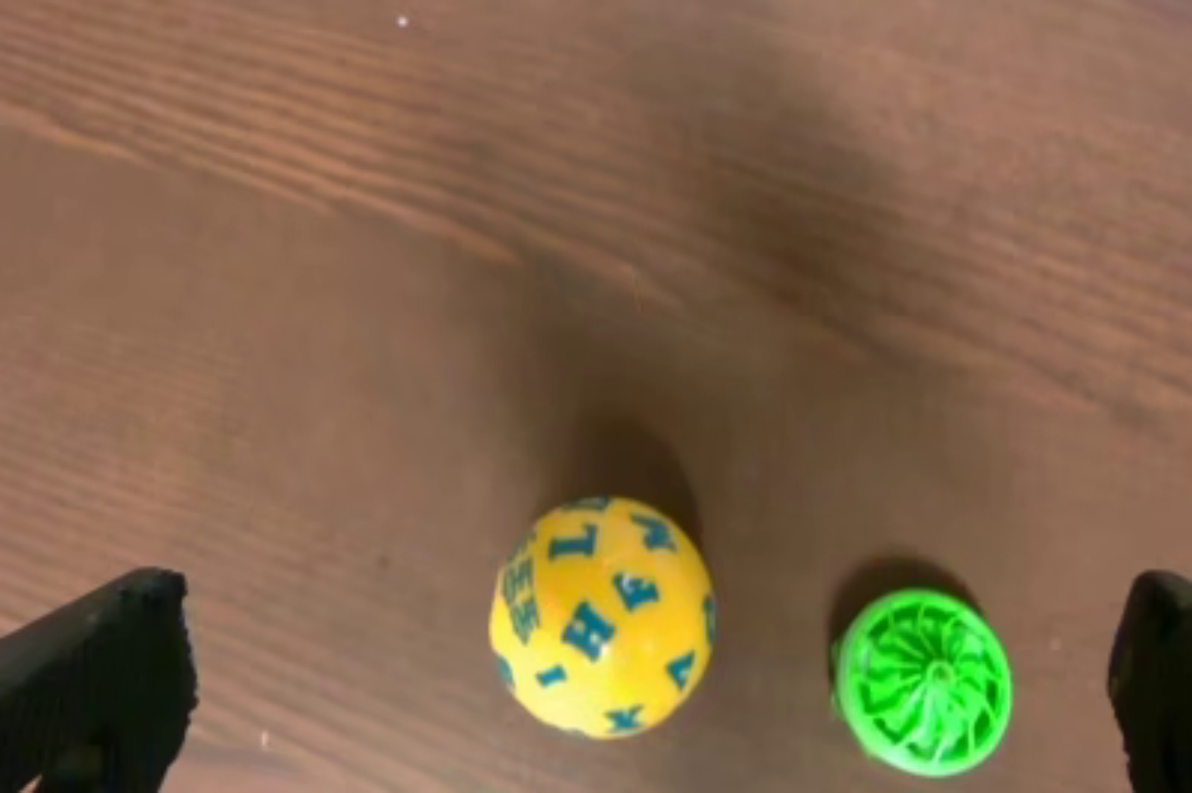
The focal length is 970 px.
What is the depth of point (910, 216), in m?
0.380
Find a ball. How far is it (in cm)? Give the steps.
Location: (603, 627)
Edges: (601, 499), (601, 737)
Span in the image = 737 - 499 = 238 px
True span: about 6.3 cm
Depth = focal length * true span / span in the image = 970 * 6.3 / 238 = 25.7 cm
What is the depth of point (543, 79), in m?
0.400
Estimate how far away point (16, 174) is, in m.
0.372
